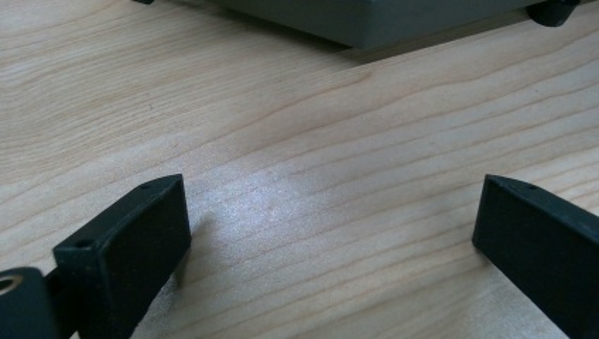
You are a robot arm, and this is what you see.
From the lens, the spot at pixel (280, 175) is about 11 cm away.
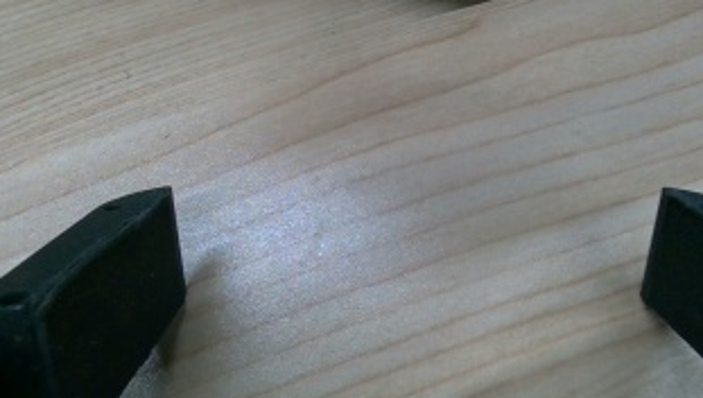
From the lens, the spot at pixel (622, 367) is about 10 cm away.
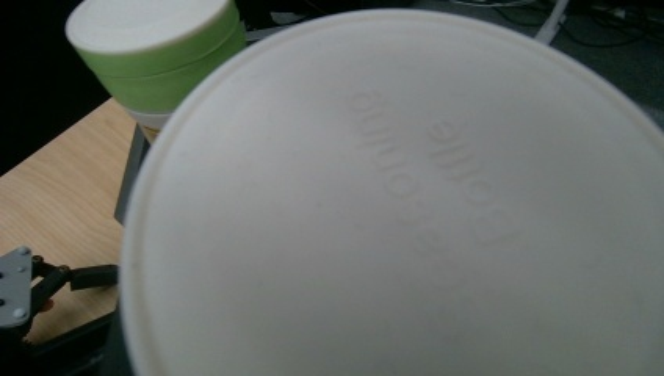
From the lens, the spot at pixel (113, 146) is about 50 cm away.
